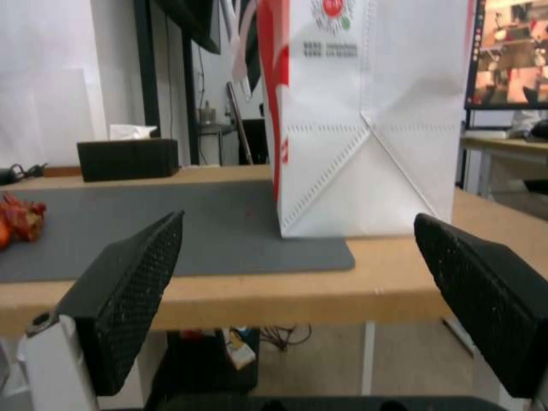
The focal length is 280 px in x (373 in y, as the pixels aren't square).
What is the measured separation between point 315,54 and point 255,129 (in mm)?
2511

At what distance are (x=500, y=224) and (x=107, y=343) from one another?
1.460 ft

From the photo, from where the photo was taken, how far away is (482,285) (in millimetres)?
82

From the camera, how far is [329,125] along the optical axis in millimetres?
303

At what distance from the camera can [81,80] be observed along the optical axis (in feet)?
2.494

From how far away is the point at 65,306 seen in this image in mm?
68

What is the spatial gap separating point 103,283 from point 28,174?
94.1 centimetres

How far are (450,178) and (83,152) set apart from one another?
0.786 metres

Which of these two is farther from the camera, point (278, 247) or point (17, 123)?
point (17, 123)

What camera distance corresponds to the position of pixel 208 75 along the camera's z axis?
2330mm

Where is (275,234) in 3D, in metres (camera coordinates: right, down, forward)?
(-0.001, 0.025, 0.343)

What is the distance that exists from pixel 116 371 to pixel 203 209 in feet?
1.252

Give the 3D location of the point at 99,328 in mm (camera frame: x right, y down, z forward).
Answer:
(-43, 22, 66)

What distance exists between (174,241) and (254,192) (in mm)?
429

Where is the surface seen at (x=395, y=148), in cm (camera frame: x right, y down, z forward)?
(13.4, -5.0, 30.7)

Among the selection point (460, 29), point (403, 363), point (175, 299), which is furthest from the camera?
point (403, 363)

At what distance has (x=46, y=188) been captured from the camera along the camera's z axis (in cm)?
63.7

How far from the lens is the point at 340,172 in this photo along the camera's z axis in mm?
313

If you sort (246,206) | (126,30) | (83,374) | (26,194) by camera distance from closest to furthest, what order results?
(83,374) < (246,206) < (26,194) < (126,30)

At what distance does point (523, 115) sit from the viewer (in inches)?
46.87

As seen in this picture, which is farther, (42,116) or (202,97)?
(202,97)

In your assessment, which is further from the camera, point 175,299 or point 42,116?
point 42,116

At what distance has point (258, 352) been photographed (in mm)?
1347
